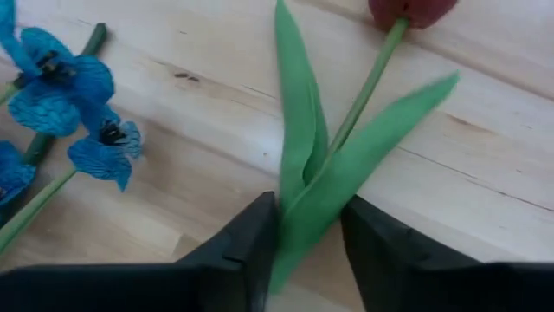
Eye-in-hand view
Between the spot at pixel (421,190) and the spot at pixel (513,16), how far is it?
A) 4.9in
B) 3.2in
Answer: B
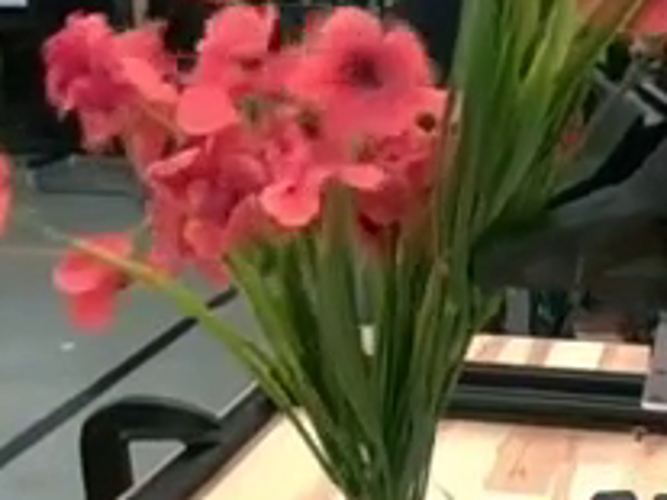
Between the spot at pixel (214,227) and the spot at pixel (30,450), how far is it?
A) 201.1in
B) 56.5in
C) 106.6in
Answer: C
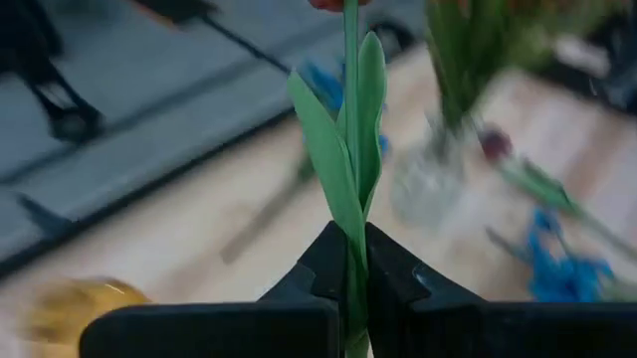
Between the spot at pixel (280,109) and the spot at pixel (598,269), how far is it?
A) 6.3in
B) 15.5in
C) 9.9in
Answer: B
